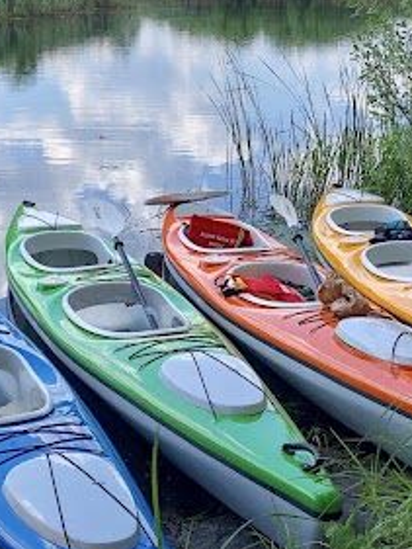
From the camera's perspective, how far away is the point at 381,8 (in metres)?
7.79

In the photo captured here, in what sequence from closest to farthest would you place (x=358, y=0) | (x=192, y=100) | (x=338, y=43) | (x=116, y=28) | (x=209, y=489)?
(x=209, y=489) < (x=358, y=0) < (x=192, y=100) < (x=338, y=43) < (x=116, y=28)

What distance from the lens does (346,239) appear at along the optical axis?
21.3 ft

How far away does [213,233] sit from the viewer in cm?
693

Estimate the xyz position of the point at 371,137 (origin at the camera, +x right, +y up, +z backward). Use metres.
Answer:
(1.48, 1.21, -9.03)

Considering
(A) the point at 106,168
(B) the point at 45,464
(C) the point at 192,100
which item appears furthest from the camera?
(C) the point at 192,100

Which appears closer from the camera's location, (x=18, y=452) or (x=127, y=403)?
(x=18, y=452)

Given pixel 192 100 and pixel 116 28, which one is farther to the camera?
pixel 116 28

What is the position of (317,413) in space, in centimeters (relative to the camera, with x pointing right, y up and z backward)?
(58, -73, -522)

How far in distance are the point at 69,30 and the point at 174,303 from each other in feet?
72.6

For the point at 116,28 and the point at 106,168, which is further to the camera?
the point at 116,28

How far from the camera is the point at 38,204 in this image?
9.32 meters

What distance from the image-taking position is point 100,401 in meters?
5.20

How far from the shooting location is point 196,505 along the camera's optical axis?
14.3ft

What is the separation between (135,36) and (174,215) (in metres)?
18.6

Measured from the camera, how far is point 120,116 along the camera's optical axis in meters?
13.8

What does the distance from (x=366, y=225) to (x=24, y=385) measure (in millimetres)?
3296

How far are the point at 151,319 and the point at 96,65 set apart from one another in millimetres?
14297

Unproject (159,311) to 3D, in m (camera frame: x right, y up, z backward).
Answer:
(-0.26, -0.21, -5.58)

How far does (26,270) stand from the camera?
20.0 feet

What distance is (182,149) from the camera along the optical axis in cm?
1170

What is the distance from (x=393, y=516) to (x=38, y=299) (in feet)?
10.2

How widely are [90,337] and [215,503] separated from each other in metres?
1.23
